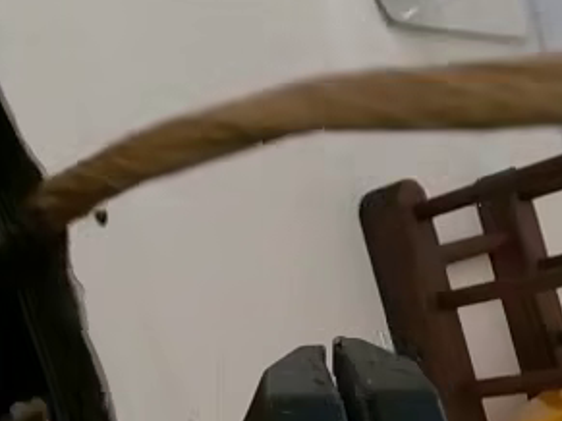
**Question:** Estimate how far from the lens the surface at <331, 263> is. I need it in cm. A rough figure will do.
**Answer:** The depth is 31 centimetres.

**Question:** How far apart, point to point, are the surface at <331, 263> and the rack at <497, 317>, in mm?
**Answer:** My estimate is 112 millimetres.

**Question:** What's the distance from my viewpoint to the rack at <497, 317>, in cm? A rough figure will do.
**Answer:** Around 37 centimetres.

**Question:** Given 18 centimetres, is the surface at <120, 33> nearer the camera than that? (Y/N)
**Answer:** N

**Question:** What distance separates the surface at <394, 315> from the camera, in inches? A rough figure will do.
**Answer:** Roughly 12 inches from the viewpoint.

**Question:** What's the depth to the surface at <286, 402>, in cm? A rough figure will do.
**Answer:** It's 7 centimetres away.

